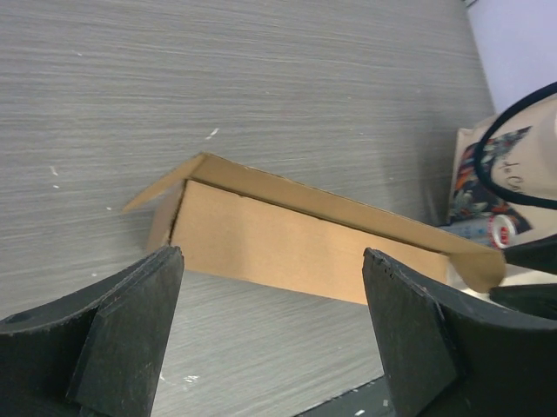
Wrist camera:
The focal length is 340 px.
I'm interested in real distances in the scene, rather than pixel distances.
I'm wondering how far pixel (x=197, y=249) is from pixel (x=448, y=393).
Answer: 180 millimeters
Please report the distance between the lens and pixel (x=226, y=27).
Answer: 493 millimeters
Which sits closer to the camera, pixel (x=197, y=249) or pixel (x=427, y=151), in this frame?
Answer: Pixel (x=197, y=249)
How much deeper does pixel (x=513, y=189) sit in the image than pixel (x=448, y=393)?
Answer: 385 millimeters
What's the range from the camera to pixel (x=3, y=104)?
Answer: 352 millimeters
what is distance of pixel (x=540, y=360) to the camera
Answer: 52 millimeters
